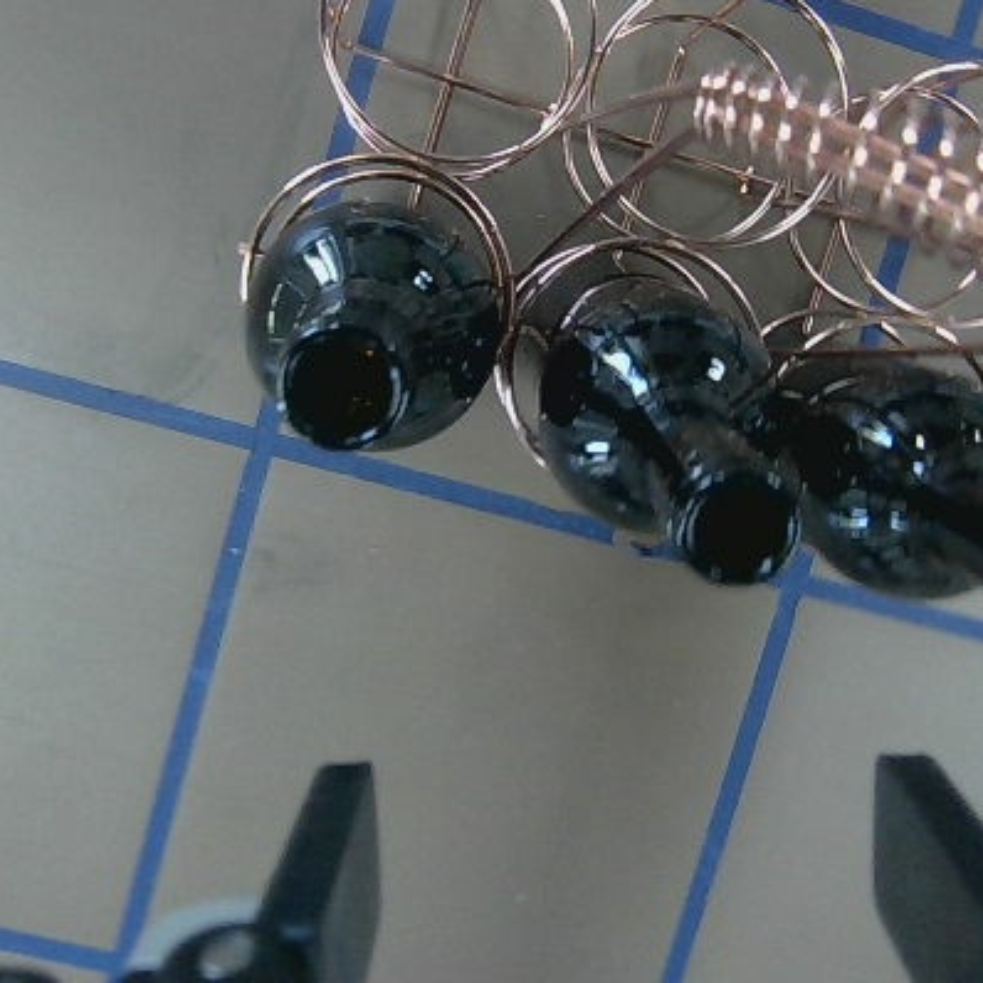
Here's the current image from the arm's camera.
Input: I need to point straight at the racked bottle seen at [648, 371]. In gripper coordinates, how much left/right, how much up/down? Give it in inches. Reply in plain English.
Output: Move 0.7 inches to the right and 1.9 inches up.
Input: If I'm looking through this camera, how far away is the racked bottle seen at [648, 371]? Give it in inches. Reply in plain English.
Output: It's 12.3 inches away.
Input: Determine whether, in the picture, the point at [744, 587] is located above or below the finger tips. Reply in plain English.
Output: In the picture, the point at [744, 587] is above the finger tips.
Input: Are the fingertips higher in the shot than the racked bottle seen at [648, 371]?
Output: No.
